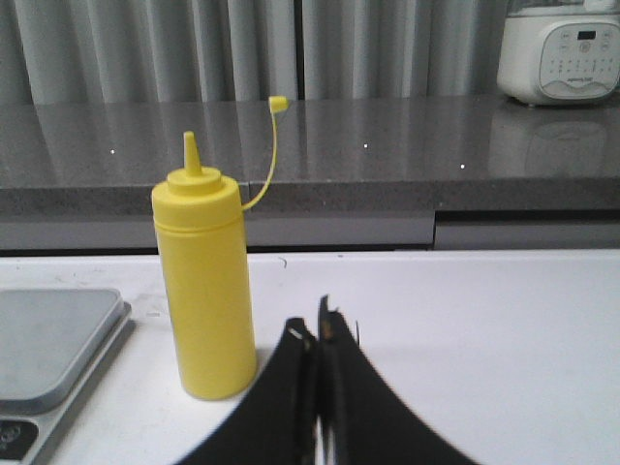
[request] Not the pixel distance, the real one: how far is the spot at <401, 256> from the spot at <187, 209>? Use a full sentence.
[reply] As the crow flies, the spot at <401, 256> to the spot at <187, 209> is 0.338 meters.
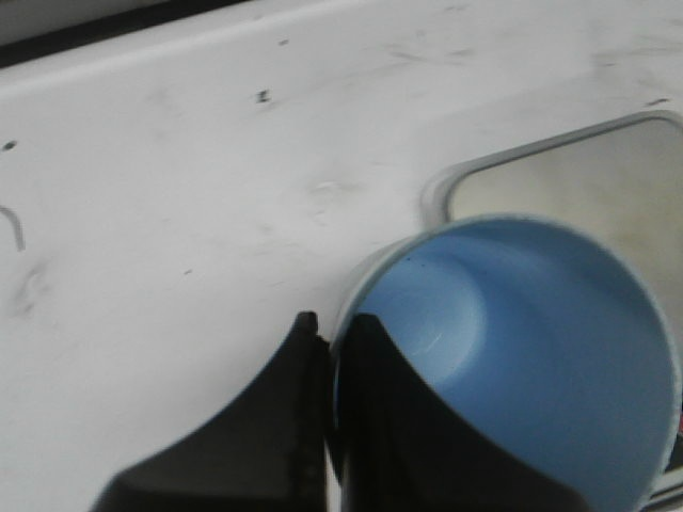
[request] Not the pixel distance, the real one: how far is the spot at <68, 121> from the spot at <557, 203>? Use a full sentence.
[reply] As the crow flies, the spot at <68, 121> to the spot at <557, 203> is 0.274 meters.
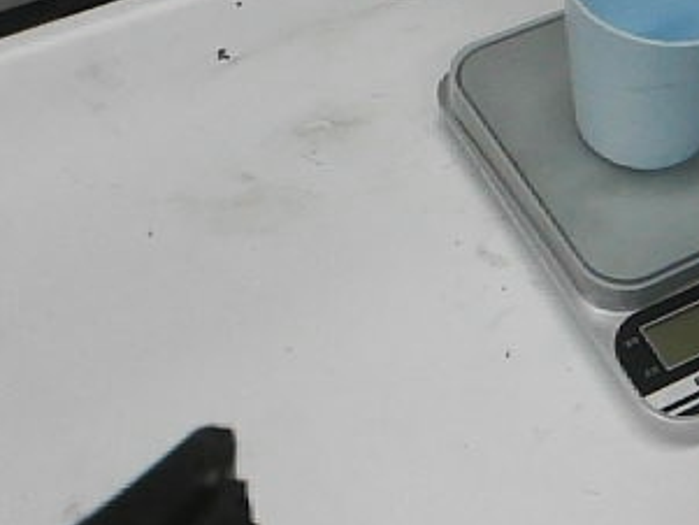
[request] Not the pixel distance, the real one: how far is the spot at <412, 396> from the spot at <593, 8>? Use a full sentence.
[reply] As the crow flies, the spot at <412, 396> to the spot at <593, 8> is 0.166 meters.
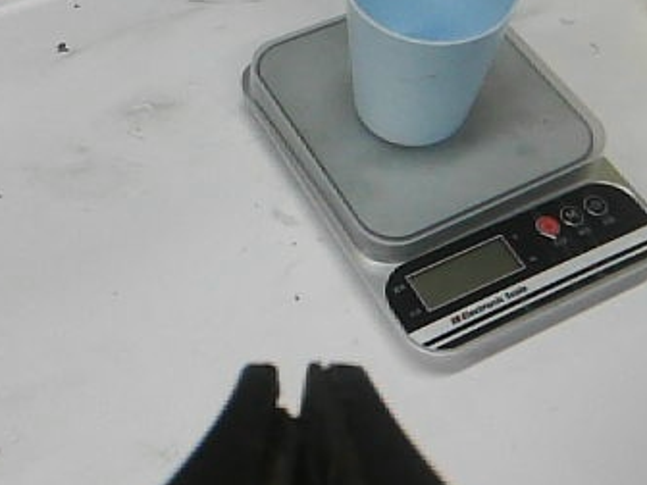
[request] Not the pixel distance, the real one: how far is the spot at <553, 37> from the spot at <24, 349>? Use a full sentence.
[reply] As the crow flies, the spot at <553, 37> to the spot at <24, 349> is 0.349 meters.
